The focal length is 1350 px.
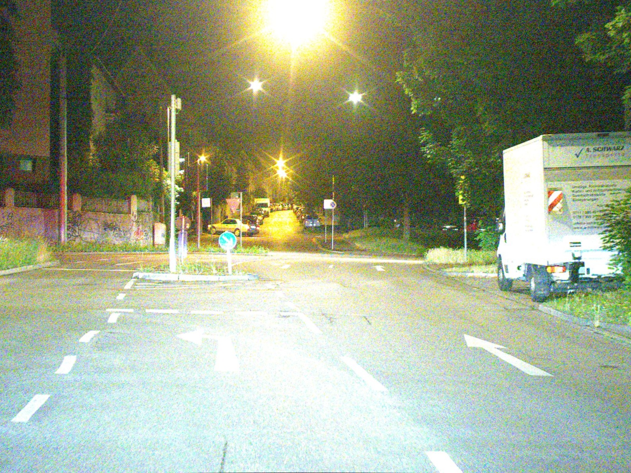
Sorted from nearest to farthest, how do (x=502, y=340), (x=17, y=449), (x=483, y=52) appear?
(x=17, y=449) → (x=502, y=340) → (x=483, y=52)

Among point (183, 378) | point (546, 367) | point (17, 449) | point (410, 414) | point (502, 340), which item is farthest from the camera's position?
point (502, 340)

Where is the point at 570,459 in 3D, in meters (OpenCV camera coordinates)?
(1.66, 1.44, 8.83)

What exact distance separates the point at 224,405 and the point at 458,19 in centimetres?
2874

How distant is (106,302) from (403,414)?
13087 millimetres

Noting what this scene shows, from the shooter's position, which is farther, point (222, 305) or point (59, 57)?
point (59, 57)

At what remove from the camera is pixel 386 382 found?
12513 millimetres

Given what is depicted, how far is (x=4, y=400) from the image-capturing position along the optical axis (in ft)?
35.7

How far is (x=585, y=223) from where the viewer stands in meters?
23.7

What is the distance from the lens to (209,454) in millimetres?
8590

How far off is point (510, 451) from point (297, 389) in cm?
329

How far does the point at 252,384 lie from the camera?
12437mm

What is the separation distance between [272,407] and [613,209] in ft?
46.3

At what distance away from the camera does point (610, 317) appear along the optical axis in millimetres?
19830

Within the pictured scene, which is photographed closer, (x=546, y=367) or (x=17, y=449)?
(x=17, y=449)

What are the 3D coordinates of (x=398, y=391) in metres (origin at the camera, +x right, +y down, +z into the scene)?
(0.72, 1.36, 11.89)

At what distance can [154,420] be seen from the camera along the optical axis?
33.0 feet

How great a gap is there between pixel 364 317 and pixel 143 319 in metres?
3.67

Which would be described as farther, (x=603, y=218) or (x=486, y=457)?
(x=603, y=218)

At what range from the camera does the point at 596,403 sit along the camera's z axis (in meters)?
11.4

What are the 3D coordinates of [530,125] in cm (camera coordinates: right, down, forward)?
(553, -283, 3488)

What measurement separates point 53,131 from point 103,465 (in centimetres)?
5819

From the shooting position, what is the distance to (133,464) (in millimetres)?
8255
